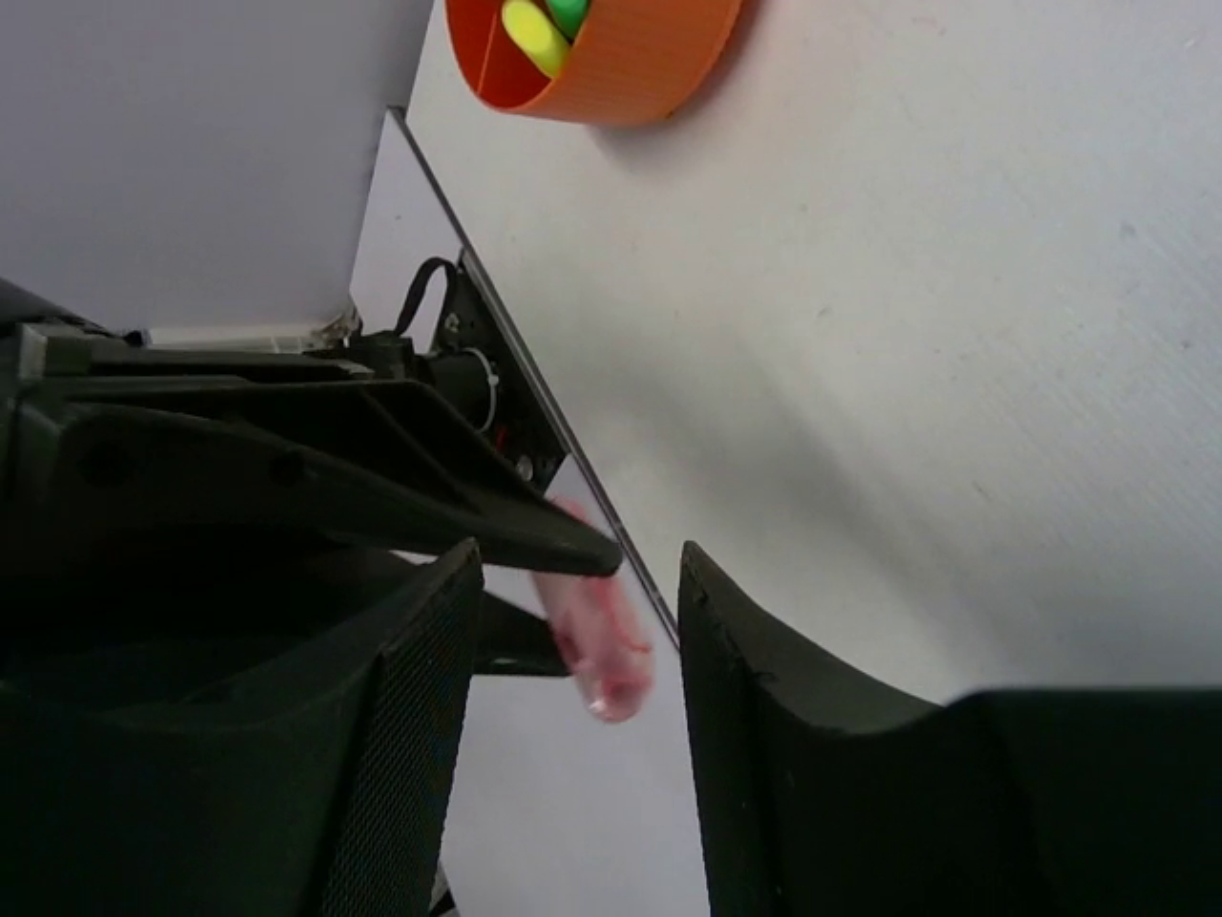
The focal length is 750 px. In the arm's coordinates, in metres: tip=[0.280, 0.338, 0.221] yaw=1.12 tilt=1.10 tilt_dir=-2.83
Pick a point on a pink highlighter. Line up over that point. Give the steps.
Pink highlighter: pixel (600, 635)
Going straight down, the gripper lands at: (1050, 457)
Error right in the image ≈ -0.014 m
Error up in the image ≈ -0.026 m
Image right, in the arm's axes = (cos(yaw), sin(yaw)) = (cos(1.12), sin(1.12)) = (0.436, 0.900)
Image up, in the arm's axes = (-sin(yaw), cos(yaw)) = (-0.900, 0.436)
Move = error right × image right + error up × image up = -0.014 × (0.436, 0.900) + (-0.026) × (-0.900, 0.436) = (0.017, -0.024) m
New position = tip + move = (0.280, 0.338) + (0.017, -0.024) = (0.297, 0.314) m
Distance to move = √(0.017² + (-0.024)²) = 0.029 m
Lined up already (within 0.02 m)? 0.029 ≥ 0.02, so no
